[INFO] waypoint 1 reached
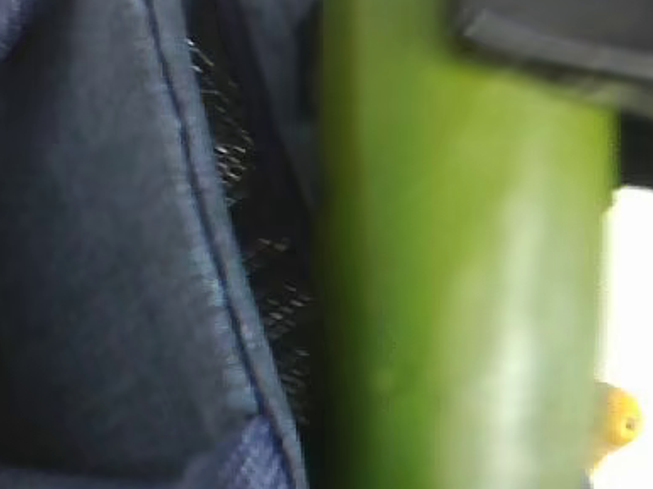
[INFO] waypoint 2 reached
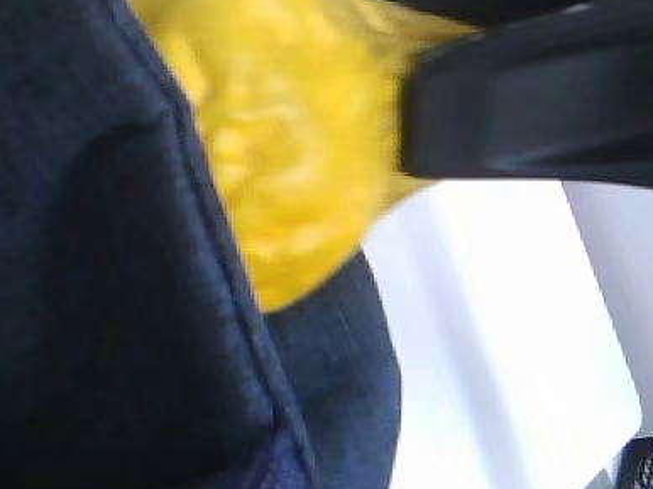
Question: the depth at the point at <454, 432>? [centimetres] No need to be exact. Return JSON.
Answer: {"result_cm": 53}

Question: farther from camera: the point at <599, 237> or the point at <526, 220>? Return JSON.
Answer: {"result": "point at <599, 237>"}

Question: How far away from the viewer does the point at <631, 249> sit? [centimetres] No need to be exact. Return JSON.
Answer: {"result_cm": 82}

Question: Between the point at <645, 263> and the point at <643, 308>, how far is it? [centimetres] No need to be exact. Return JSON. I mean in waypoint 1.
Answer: {"result_cm": 4}

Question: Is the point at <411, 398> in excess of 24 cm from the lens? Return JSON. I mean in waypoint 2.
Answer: {"result": true}

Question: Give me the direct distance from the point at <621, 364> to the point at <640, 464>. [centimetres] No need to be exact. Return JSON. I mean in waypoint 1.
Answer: {"result_cm": 6}

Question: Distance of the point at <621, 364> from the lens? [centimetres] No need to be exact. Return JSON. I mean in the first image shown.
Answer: {"result_cm": 53}

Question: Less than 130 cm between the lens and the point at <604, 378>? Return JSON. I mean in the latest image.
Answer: {"result": true}

